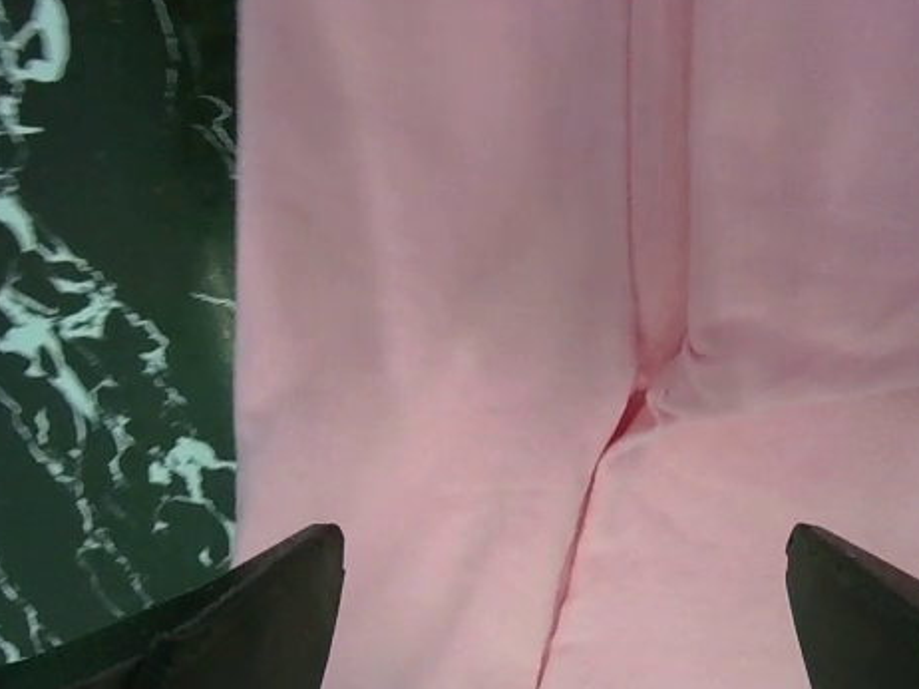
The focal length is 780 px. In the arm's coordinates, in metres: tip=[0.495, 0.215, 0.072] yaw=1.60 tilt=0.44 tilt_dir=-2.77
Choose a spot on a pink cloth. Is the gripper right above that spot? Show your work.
Pink cloth: pixel (852, 210)
Where the gripper would land: (594, 434)
Error right in the image ~ 0.055 m
Error up in the image ~ 0.054 m
Image right, in the arm's axes = (cos(yaw), sin(yaw)) = (cos(1.60), sin(1.60)) = (-0.029, 1.000)
Image up, in the arm's axes = (-sin(yaw), cos(yaw)) = (-1.000, -0.029)
Move = error right * image right + error up * image up = 0.055 * (-0.029, 1.000) + 0.054 * (-1.000, -0.029) = (-0.056, 0.053) m
Goal = tip + move = (0.495, 0.215) + (-0.056, 0.053) = (0.439, 0.268) m
Length of the move = sqrt((-0.056)**2 + 0.053**2) = 0.077 m
Lined up (within 0.02 m)? 0.077 >= 0.02, so no
